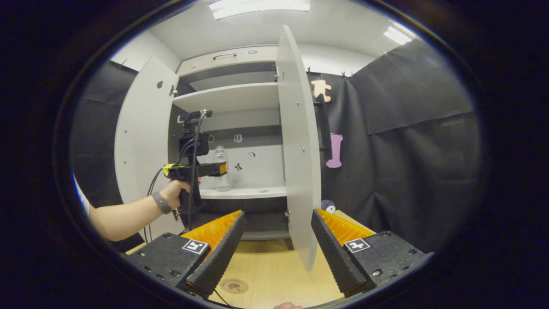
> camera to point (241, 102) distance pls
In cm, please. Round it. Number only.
58
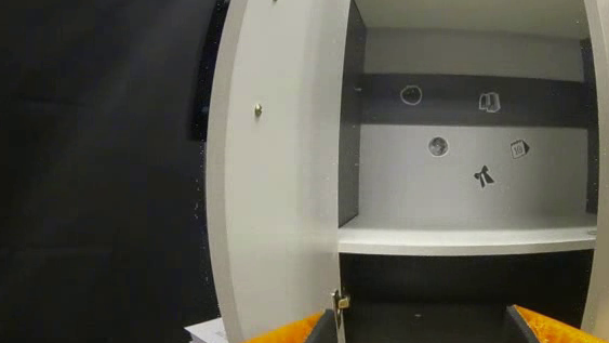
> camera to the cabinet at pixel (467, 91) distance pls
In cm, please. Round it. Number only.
60
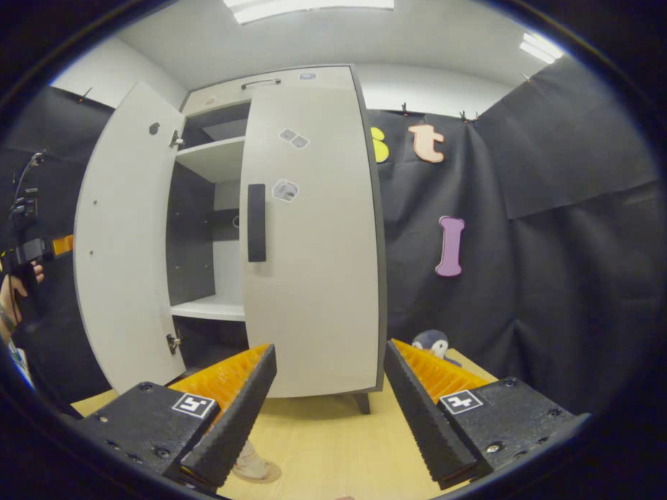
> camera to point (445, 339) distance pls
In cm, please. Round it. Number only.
53
